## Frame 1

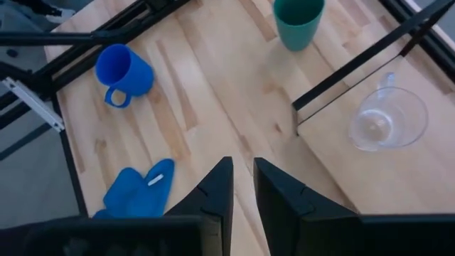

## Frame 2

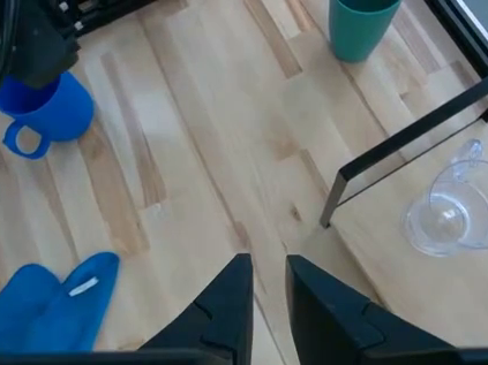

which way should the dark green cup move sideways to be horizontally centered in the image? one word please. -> Left.
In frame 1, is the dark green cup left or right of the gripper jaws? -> Right.
